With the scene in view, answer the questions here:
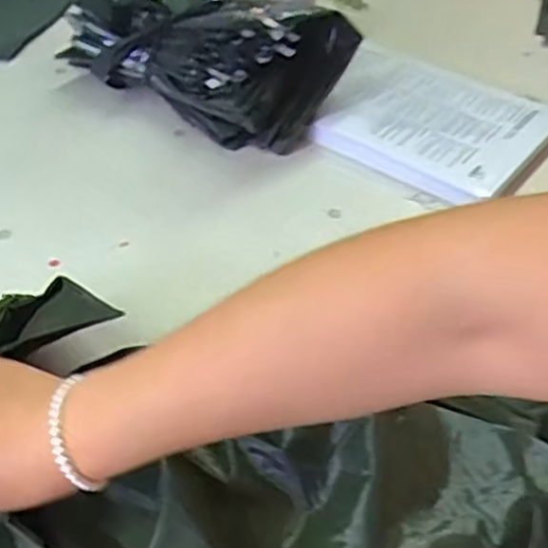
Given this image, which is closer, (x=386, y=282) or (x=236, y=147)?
(x=386, y=282)

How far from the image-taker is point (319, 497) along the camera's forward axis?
1.321 feet

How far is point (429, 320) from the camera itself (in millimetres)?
254

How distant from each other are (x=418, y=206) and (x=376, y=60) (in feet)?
0.904

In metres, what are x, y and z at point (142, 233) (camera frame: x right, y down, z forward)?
(-0.126, -0.039, 0.648)

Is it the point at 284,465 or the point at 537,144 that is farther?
the point at 537,144

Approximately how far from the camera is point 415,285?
0.824 feet

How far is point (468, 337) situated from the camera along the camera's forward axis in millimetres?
253

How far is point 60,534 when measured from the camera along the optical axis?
369 mm

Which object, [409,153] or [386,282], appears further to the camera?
[409,153]

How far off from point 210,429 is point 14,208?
0.464 meters

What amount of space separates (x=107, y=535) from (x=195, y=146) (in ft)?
1.568

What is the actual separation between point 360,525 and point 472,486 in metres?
0.084

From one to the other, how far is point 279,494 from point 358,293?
0.627 ft

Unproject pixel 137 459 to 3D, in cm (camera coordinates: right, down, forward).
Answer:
(-6.4, 8.7, 31.9)

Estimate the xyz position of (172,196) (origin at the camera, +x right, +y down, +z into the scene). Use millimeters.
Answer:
(-103, -78, 683)

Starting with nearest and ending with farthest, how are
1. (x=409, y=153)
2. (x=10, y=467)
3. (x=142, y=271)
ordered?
1. (x=10, y=467)
2. (x=142, y=271)
3. (x=409, y=153)

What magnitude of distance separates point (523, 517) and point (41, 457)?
10.81 inches

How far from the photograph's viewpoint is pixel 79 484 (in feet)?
1.071

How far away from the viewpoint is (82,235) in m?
0.650

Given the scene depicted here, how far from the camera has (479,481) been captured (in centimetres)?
41.8

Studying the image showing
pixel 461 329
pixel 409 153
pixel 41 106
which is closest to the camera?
pixel 461 329

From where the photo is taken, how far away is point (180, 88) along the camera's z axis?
2.444ft
